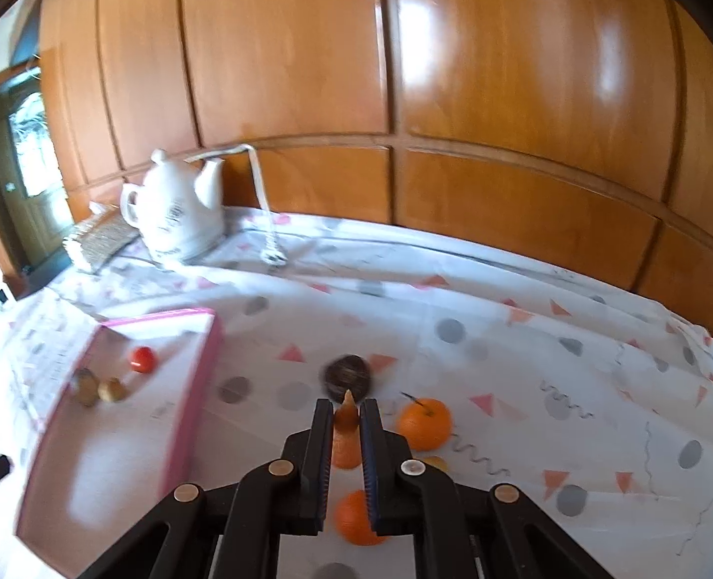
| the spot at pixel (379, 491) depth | 6.3 cm |
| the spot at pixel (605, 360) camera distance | 23.8 cm |
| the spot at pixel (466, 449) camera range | 20.2 cm |
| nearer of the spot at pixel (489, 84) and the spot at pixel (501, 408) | the spot at pixel (501, 408) |
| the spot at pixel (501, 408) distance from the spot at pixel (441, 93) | 34.7 cm |
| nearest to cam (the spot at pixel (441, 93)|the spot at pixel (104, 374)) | the spot at pixel (104, 374) |
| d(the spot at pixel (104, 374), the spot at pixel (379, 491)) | 35.8 cm |
